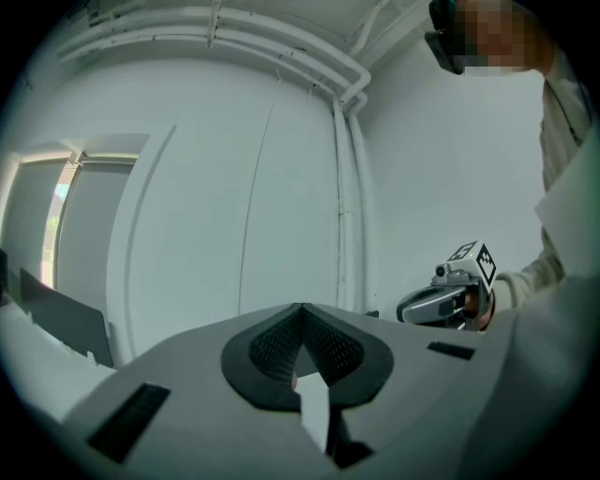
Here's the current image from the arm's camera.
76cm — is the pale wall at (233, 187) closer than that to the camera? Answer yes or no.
Yes.
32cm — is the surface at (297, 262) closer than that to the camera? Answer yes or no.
No.
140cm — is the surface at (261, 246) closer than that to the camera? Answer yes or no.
Yes.
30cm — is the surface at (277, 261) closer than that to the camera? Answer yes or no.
No.
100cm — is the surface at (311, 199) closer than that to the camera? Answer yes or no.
Yes.
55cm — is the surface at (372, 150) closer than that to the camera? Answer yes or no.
No.
